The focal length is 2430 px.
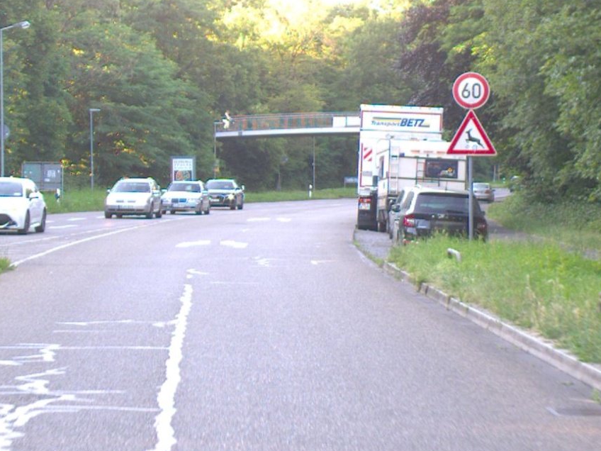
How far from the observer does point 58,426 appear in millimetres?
14922

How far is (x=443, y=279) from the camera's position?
3223 cm

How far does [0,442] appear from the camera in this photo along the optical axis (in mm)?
14077

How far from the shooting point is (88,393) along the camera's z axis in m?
17.3

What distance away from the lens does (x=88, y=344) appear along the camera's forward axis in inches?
862

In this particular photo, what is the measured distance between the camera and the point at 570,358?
779 inches

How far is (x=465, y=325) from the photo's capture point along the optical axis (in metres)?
25.5
